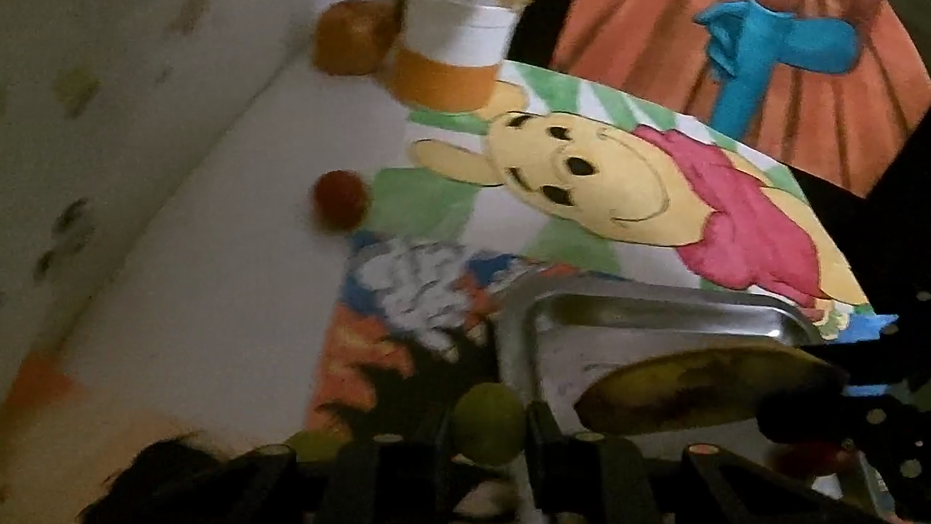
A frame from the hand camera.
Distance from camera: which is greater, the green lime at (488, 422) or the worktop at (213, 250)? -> I think the worktop.
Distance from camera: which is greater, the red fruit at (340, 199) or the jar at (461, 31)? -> I think the jar.
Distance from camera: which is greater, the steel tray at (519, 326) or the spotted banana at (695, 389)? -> I think the steel tray.
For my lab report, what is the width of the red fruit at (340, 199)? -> roughly 1.2 in
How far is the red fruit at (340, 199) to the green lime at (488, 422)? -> About 6.7 in, straight-line.
